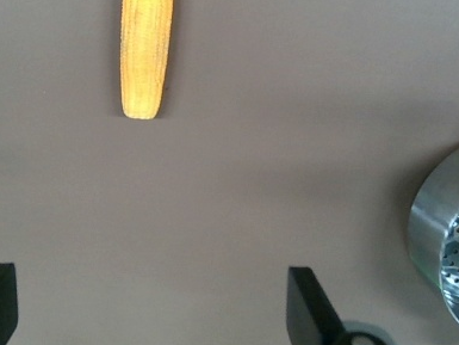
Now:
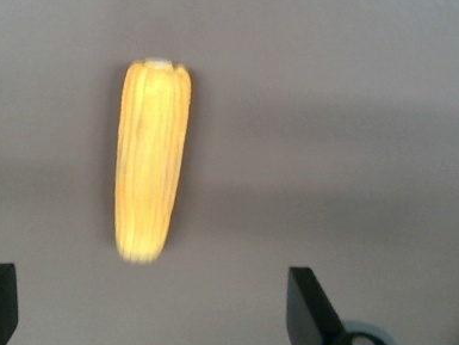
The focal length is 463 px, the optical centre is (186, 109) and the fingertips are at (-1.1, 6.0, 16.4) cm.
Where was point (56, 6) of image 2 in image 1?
out of view
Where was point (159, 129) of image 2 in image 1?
[150, 15]
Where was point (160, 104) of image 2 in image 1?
out of view
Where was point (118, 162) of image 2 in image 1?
[121, 44]
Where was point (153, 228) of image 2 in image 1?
[149, 91]
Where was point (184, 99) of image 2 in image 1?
out of view
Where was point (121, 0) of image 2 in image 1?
out of view
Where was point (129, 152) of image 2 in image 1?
[129, 34]
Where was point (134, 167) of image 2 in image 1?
[133, 46]
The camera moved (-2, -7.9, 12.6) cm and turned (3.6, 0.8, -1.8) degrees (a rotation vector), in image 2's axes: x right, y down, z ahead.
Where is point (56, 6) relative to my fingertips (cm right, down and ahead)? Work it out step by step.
Same point in image 1: out of view, so can't triangulate
Estimated depth: about 36.2 cm
Right of the camera = (x - centre x) * depth / focal length = (56 - 186) * 36.2 / 463 = -10.2 cm
Down from the camera = (y - centre y) * depth / focal length = (6 - 109) * 36.2 / 463 = -8.1 cm
From the fingertips = (right, down, depth) - fingertips = (-10.2, -8.1, 36.2) - (-1.1, 6.0, 16.4) = (-9.1, -14.1, 19.8) cm
Would the fingertips close on that exact spot? no
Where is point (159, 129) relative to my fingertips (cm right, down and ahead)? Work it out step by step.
Same point in image 1: (150, 15)
Lens distortion: small
Without the rotation = (150, 15) rotated by (-3.6, -0.8, 1.8) degrees = (146, 44)
Disparity in y = 44 - 129 = -85 px
Pixels from centre = 44 - 109 = -65 px
Depth = (focal length * move down - pixels from centre * move ahead) / disparity = (463 * (-7.9) - (-65) * 12.6) / (-85) = (-3657.7 - (-819)) / (-85) = -2838.7 / (-85) = 33.4 cm
Right of the camera = (x - centre x) * depth / focal length = (159 - 186) * 33.4 / 463 = -1.9 cm
Down from the camera = (y - centre y) * depth / focal length = (129 - 109) * 33.4 / 463 = 1.4 cm
From the fingertips = (right, down, depth) - fingertips = (-1.9, 1.4, 33.4) - (-1.1, 6.0, 16.4) = (-0.8, -4.6, 17.0) cm
Would the fingertips close on that exact spot? no
